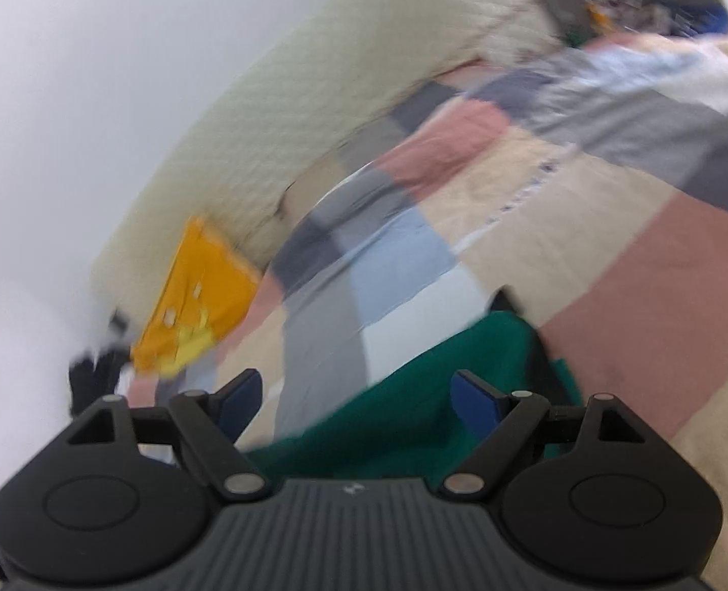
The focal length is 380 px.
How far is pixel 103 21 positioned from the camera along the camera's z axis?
2.519ft

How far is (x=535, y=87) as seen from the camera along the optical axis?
594mm

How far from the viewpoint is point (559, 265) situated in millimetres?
354

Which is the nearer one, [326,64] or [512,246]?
[512,246]

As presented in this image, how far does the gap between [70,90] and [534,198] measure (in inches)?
57.57

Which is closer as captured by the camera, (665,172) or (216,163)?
(665,172)

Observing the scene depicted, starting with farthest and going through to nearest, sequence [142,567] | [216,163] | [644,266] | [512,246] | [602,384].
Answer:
[216,163] → [512,246] → [644,266] → [602,384] → [142,567]

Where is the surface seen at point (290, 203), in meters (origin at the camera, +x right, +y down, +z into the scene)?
(-0.198, -0.247, 0.973)

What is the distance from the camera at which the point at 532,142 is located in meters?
0.54

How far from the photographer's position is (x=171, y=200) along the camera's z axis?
3.422 ft

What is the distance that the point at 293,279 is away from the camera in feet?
2.55

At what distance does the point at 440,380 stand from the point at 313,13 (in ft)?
3.35

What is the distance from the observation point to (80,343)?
55.73 inches

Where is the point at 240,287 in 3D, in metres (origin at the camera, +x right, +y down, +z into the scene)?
(-0.337, -0.020, 0.989)

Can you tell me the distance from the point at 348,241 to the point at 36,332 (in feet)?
5.08

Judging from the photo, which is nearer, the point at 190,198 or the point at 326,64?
the point at 326,64

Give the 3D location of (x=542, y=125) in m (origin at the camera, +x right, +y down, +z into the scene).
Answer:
(0.305, -0.287, 0.538)

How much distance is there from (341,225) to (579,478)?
712 mm

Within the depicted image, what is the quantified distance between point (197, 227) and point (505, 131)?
0.85 m

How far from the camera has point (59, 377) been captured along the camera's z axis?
1.22 metres

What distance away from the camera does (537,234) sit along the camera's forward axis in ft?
1.35

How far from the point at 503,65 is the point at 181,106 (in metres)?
0.96

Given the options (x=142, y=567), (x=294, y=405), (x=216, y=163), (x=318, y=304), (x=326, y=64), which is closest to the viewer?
(x=142, y=567)
